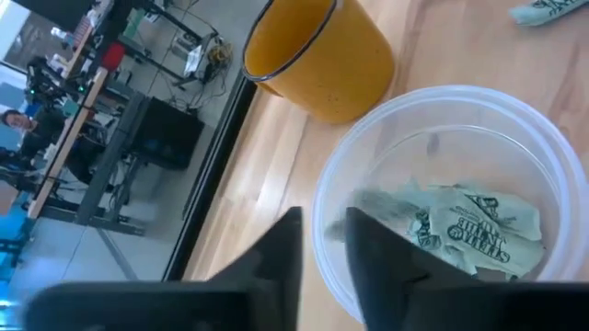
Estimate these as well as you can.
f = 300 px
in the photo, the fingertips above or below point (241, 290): above
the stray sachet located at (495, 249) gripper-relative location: right 3.8 inches, down 1.6 inches, forward 1.5 inches
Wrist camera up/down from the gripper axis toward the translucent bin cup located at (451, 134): up
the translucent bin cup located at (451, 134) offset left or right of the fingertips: right 2.5 inches
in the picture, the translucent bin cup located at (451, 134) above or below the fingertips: above
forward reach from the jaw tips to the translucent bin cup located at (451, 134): 1.7 inches
